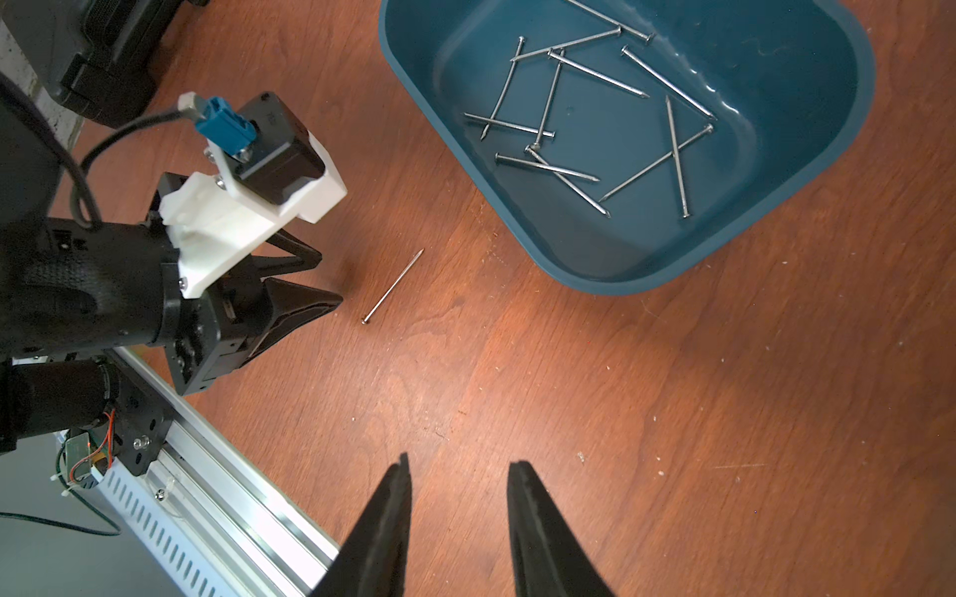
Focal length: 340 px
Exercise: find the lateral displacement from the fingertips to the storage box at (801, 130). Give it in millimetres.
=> Right 172mm.
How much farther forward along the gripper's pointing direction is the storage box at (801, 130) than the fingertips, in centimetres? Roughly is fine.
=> 13cm.
